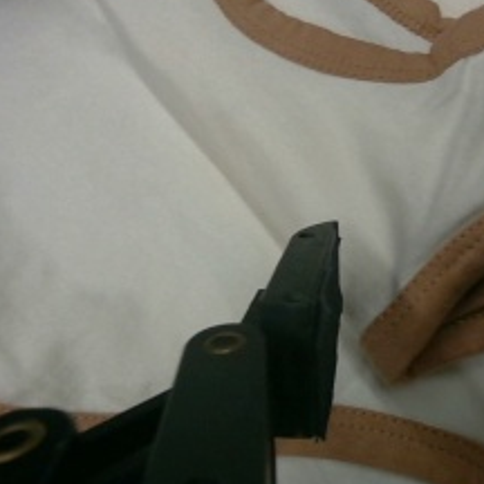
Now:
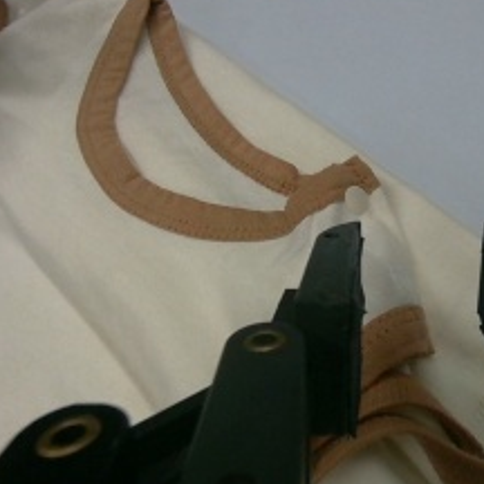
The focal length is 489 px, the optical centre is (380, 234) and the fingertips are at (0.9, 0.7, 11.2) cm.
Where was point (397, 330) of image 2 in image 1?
out of view
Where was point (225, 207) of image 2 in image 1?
[361, 42]
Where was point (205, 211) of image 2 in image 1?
[338, 45]
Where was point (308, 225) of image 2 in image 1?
[460, 69]
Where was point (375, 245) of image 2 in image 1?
out of view
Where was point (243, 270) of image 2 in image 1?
[383, 113]
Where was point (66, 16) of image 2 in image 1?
out of view
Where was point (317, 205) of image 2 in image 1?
[472, 47]
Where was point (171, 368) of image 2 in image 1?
[309, 214]
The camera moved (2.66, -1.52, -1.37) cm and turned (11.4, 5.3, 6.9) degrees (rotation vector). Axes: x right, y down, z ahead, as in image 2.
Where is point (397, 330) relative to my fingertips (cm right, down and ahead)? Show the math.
In image 1: out of view, so can't triangulate
Depth ≈ 11.2 cm
Right of the camera = (x - centre x) * depth / focal length = (397 - 380) * 11.2 / 489 = 0.4 cm
Down from the camera = (y - centre y) * depth / focal length = (330 - 234) * 11.2 / 489 = 2.2 cm
From the fingertips = (right, down, depth) - fingertips = (0.4, 2.2, 11.2) - (0.9, 0.7, 11.2) = (-0.5, 1.5, 0.0) cm
If I closed now, would that point be between the fingertips? maybe
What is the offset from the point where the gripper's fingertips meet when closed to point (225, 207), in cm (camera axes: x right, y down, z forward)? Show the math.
In image 1: (361, 42)
Lens distortion: small
Corrected for the turn = (361, 42) rotated by (-11.4, -5.3, -6.9) degrees = (301, 152)
Disparity in x = 301 - 225 = 76 px
Pixels from centre = 301 - 380 = -79 px
Depth = (focal length * move right - pixels from centre * move ahead) / disparity = (489 * 2.66 - (-79) * (-1.37)) / 76 = (1300.74 - 108.23) / 76 = 1192.51 / 76 = 15.7 cm
Right of the camera = (x - centre x) * depth / focal length = (225 - 380) * 15.7 / 489 = -5.0 cm
Down from the camera = (y - centre y) * depth / focal length = (207 - 234) * 15.7 / 489 = -0.9 cm
From the fingertips = (right, down, depth) - fingertips = (-5.0, -0.9, 15.7) - (0.9, 0.7, 11.2) = (-5.9, -1.6, 4.5) cm
If I closed now, would that point be between the fingertips? no
